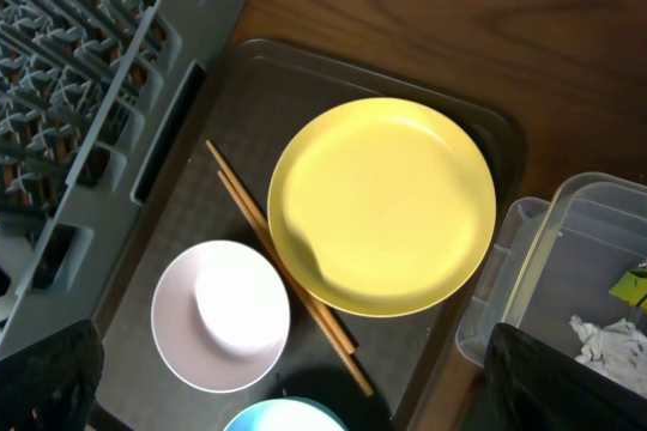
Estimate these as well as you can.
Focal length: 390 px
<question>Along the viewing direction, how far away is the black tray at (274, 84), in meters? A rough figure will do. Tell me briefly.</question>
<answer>Approximately 0.39 m.</answer>
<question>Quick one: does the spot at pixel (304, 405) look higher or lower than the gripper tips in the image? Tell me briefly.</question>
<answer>In the image, the spot at pixel (304, 405) appears lower than the gripper tips.</answer>
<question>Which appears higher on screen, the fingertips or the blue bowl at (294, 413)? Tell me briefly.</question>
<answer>In the image, the fingertips appear higher than the blue bowl at (294, 413).</answer>
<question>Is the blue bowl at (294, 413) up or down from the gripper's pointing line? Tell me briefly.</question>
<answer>Go down.</answer>
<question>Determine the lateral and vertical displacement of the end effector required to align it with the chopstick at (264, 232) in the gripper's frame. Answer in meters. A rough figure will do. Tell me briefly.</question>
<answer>Go 0.02 m left and 0.10 m down.</answer>
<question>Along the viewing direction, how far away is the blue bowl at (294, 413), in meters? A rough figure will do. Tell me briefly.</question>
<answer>Approximately 0.32 m.</answer>
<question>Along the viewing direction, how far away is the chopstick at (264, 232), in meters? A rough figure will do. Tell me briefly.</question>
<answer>Approximately 0.36 m.</answer>
